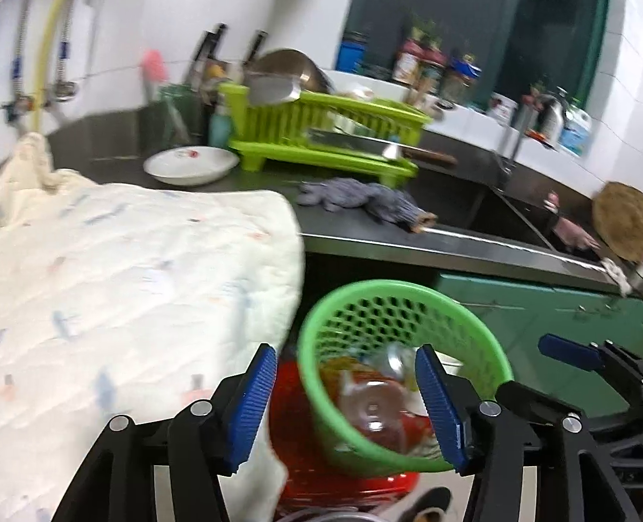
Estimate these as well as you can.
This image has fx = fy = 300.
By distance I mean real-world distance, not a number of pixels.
Question: Distance of the spot at pixel [325, 208] relative to the spot at pixel [224, 421]? Roughly is fine. Tell me briefly.
Answer: Roughly 44 cm in a straight line.

Question: In this picture, how far from the camera is the spot at pixel [150, 168]? Roughly is fine. Tell me briefly.
Answer: Depth: 48 cm.

Question: How far does the camera sit from the spot at pixel [325, 208]? Roughly is fine. Answer in a sentence.
Answer: It's 49 cm away.

Question: Say the depth of the spot at pixel [516, 247]. Roughly is fine. Tell me briefly.
Answer: Somewhere near 53 cm.

Question: distance from camera to the spot at pixel [387, 129]? Roughly is fine. Tell me briefly.
Answer: Roughly 54 cm.

Question: Which is farther out, the spot at pixel [256, 450] or the spot at pixel [224, 421]? Tell me briefly.
Answer: Probably the spot at pixel [256, 450].

Question: What's the camera depth reading for the spot at pixel [510, 388]? Roughly is fine. Tell me briefly.
Answer: 12 cm or so.

